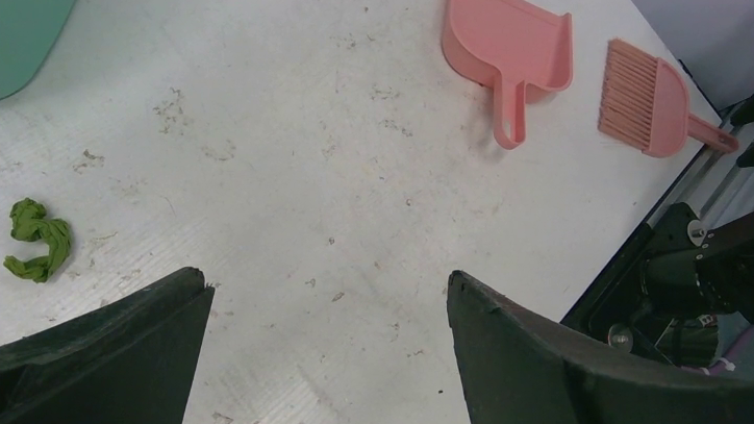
Give the straight-line distance between the green scrap at [58, 241] and the tool tip. Roughly is fine.
23 centimeters
